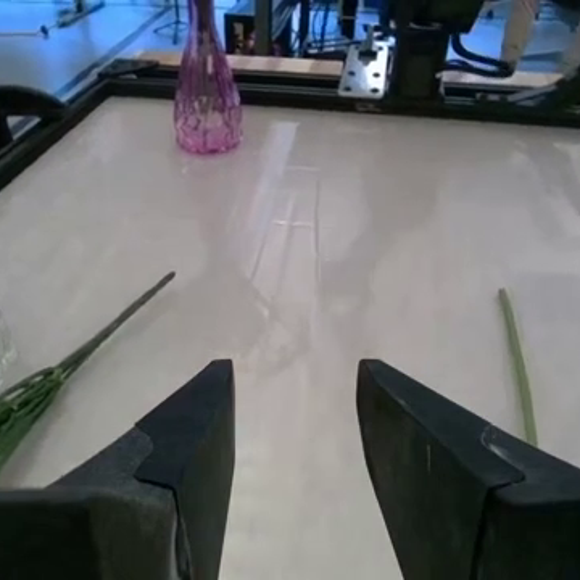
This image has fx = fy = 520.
(1) aim check on the purple vase near x=208, y=115, tolerance 3 centimeters
Solution: Nope
(2) Give me the range from the camera to the purple vase near x=208, y=115. Reply in plain English.
Solution: Close to 49.6 centimeters.
